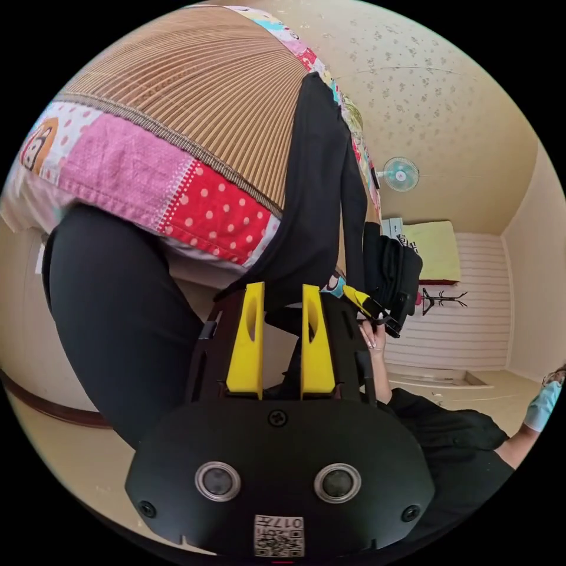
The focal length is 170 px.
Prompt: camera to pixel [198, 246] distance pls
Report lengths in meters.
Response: 0.199

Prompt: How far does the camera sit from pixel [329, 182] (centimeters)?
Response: 37.7

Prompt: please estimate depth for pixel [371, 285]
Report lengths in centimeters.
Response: 83.1

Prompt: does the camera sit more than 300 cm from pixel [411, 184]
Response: No

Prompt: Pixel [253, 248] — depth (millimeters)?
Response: 252

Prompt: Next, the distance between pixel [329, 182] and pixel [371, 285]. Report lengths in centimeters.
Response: 62.5

